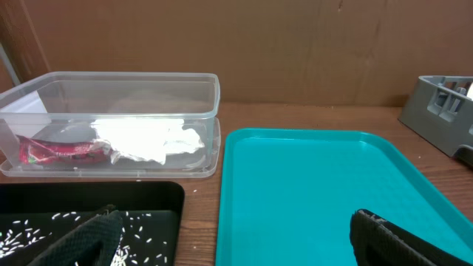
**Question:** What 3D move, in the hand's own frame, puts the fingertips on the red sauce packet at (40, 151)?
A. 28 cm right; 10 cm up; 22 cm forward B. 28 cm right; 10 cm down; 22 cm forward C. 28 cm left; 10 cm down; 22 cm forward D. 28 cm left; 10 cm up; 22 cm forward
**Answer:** C

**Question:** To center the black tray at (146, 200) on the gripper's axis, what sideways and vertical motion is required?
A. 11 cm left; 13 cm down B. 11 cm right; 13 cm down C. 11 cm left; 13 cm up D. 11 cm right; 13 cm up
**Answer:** A

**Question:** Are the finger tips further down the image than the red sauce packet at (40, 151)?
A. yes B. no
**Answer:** A

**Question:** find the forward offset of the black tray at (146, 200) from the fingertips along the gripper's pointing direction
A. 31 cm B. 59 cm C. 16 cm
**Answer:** C

